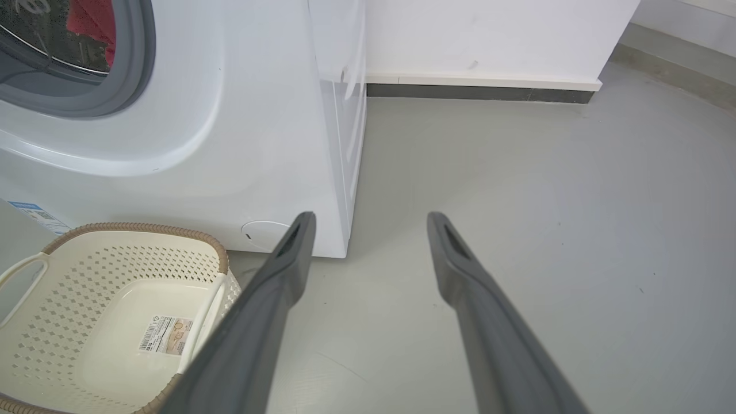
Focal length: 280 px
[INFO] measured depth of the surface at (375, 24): 75.1 cm.
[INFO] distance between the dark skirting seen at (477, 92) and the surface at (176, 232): 85.1 cm.
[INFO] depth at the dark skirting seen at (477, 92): 85.4 cm.
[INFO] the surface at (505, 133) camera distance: 77.0 cm.
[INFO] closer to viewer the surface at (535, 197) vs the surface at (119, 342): The surface at (119, 342).
